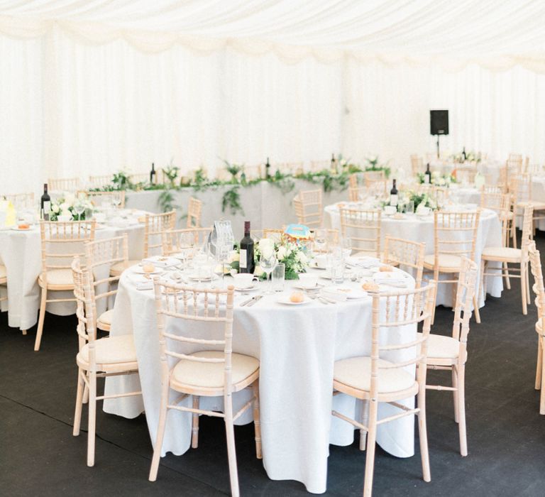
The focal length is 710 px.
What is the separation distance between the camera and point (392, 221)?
22.2 feet

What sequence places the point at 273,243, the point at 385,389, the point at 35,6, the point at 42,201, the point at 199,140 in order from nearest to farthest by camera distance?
1. the point at 385,389
2. the point at 273,243
3. the point at 42,201
4. the point at 35,6
5. the point at 199,140

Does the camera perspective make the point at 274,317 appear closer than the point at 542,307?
Yes

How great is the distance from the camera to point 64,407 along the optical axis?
14.8ft

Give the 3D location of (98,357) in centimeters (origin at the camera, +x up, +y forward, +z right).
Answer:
(-59, 385, -93)

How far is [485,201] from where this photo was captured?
8.05 metres

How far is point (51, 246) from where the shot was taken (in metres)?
6.09

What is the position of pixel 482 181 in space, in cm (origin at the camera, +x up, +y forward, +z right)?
(79, 845, 249)

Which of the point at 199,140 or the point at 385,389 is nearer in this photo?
the point at 385,389

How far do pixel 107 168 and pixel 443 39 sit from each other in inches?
221

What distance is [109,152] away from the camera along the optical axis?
11.4 metres

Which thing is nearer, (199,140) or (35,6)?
(35,6)

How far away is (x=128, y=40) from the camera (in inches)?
439

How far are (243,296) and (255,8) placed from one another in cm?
535

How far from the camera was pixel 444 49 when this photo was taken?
12430mm

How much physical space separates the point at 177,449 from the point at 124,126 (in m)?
8.42

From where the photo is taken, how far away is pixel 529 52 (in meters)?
14.7

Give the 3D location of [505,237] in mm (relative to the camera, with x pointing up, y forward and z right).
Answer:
(125, 8133, 2655)

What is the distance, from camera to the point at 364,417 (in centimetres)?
391

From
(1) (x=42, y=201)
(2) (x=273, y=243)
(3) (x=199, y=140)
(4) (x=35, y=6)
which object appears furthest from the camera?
(3) (x=199, y=140)

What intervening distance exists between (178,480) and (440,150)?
1387 centimetres

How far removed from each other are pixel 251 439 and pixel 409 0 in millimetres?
5679

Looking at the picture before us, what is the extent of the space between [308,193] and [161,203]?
1945 millimetres
